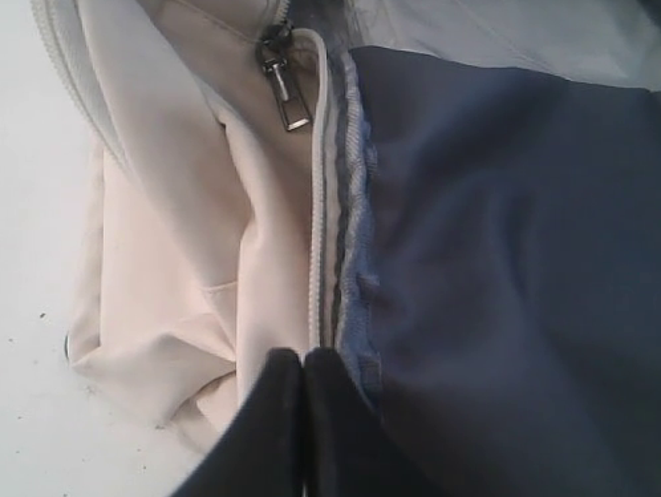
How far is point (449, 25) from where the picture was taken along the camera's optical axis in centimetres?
38.2

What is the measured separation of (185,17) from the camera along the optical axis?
21.9cm

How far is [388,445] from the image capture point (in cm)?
8.6

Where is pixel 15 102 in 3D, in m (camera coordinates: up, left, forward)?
(0.089, 0.193, 0.389)

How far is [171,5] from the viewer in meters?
0.21

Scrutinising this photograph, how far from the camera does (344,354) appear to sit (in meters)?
0.15

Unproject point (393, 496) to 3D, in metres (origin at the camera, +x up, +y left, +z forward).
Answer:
(-0.027, -0.007, 0.074)

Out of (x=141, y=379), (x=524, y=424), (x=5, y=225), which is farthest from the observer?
(x=5, y=225)

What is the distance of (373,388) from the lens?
152mm

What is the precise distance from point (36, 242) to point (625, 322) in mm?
255

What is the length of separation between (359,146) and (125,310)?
0.12 m

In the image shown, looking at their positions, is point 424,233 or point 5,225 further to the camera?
point 5,225

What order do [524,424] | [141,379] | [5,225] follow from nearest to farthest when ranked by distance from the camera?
1. [524,424]
2. [141,379]
3. [5,225]

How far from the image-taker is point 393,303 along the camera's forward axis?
0.560 ft

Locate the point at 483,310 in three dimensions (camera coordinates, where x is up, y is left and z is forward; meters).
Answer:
(-0.018, -0.044, 0.192)

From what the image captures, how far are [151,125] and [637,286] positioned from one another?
166mm

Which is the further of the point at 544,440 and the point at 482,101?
the point at 482,101

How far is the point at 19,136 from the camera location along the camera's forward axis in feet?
1.20

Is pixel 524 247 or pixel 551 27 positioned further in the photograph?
pixel 551 27

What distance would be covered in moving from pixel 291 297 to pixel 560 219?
10.9cm

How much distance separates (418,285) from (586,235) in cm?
8.6

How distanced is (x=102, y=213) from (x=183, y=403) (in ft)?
0.40

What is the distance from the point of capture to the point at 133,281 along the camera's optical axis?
243mm
